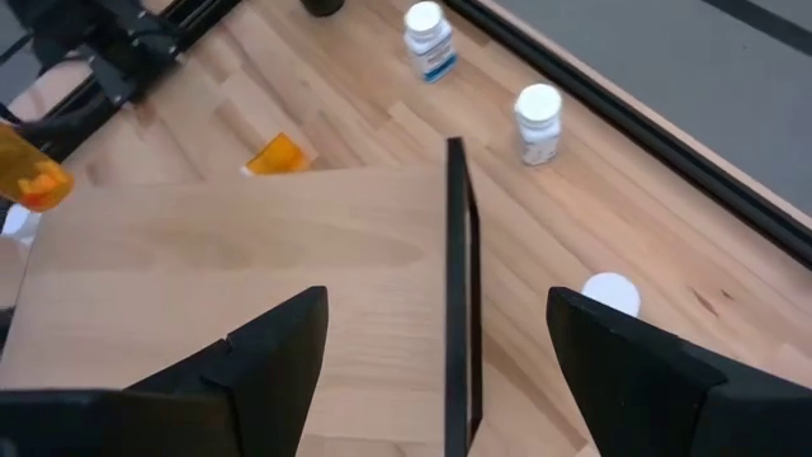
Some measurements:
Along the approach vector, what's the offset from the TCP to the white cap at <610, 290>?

20.3 centimeters

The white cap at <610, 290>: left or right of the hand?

right

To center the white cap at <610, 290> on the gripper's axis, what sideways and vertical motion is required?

right 16.0 centimeters and down 10.9 centimeters

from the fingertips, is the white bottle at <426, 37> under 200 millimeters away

nope

